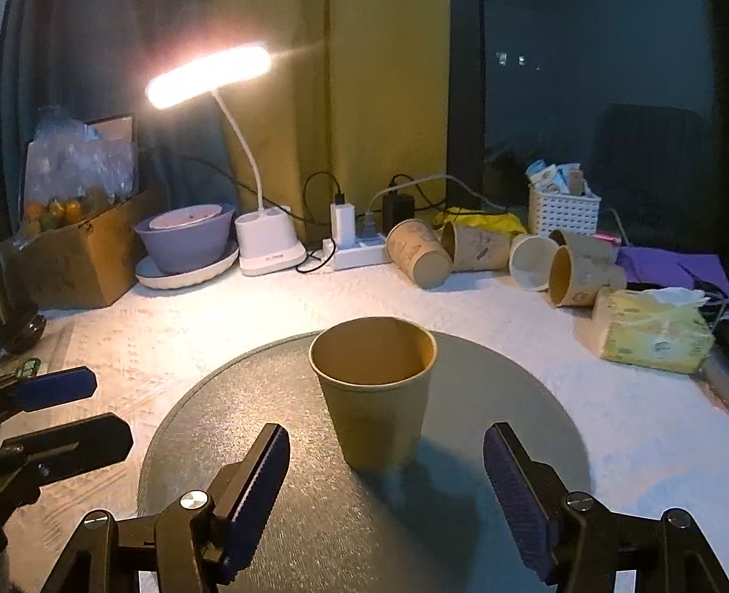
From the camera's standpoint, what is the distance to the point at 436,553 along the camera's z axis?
0.152 metres

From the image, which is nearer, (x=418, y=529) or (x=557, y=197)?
(x=418, y=529)

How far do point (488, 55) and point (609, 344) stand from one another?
0.504 meters

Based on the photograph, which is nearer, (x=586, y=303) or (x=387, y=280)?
(x=586, y=303)

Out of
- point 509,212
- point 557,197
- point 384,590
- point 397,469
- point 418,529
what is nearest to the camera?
point 384,590

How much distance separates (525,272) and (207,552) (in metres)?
0.451

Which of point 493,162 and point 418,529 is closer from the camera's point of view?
point 418,529

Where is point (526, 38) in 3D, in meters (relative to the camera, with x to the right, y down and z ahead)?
(0.275, -0.471, 0.481)

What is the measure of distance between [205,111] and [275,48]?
150mm

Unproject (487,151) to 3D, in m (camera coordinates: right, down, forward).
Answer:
(0.208, -0.256, 0.574)

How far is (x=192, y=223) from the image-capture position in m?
0.463

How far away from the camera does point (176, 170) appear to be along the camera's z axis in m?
0.567

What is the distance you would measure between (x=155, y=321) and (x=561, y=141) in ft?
2.381

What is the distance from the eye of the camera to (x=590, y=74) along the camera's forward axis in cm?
51.3

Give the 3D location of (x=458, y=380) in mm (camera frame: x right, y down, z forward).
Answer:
(76, 67, 282)

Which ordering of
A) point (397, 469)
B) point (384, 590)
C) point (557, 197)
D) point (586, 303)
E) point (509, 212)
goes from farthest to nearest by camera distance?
1. point (509, 212)
2. point (557, 197)
3. point (586, 303)
4. point (397, 469)
5. point (384, 590)

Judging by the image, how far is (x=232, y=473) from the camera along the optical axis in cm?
8.5

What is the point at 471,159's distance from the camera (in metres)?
0.569

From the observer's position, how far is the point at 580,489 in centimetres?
17.2

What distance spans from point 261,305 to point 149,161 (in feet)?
1.307

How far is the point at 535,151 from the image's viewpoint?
0.579 m

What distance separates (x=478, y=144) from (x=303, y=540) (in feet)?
1.967

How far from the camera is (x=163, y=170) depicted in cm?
57.6
